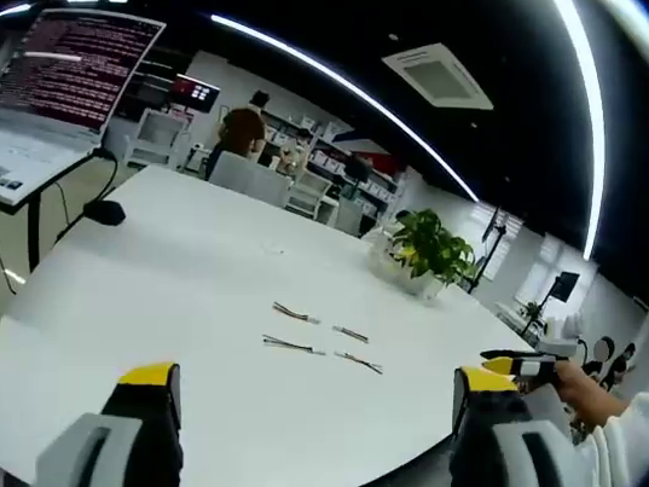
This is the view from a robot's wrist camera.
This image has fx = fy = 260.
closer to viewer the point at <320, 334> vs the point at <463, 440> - The point at <463, 440>.
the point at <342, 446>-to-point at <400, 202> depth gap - 651.9 cm.
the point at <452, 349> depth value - 62.0 cm.
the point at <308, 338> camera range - 39.5 cm.
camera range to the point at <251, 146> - 242.9 cm.
